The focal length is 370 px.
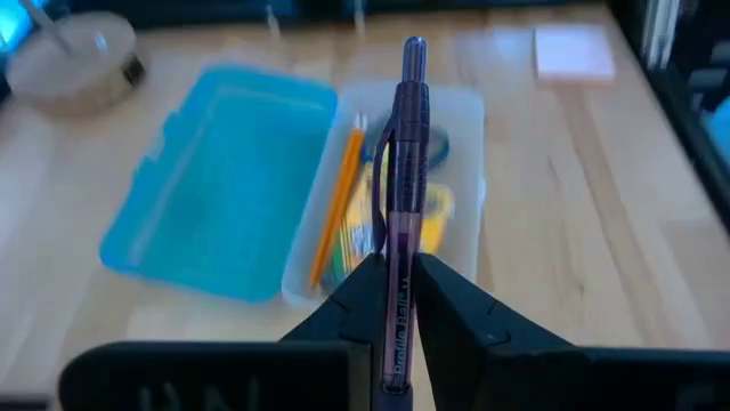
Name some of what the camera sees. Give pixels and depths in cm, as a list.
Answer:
- purple pen [402,217]: 10.0 cm

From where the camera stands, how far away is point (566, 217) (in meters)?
0.305

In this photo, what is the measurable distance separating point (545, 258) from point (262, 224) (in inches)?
9.13

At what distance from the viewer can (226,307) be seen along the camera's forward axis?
0.937 feet

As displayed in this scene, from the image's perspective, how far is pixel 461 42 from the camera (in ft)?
1.398

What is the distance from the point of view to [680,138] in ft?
1.120

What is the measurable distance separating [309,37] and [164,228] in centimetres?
28.8

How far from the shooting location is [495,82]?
390 millimetres

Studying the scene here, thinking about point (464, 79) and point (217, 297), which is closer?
point (217, 297)

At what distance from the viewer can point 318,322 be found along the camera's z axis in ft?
0.215

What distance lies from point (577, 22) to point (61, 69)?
58.8 centimetres

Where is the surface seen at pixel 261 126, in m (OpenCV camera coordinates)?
(-0.106, -0.082, 0.367)

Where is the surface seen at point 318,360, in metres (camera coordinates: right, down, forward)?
(-0.005, 0.014, 0.035)

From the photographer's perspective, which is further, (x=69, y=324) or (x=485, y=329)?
(x=69, y=324)

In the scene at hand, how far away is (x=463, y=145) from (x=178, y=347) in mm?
331

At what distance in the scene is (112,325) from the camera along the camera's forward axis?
28.4 centimetres

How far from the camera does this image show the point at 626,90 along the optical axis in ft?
1.224

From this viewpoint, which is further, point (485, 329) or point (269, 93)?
point (269, 93)
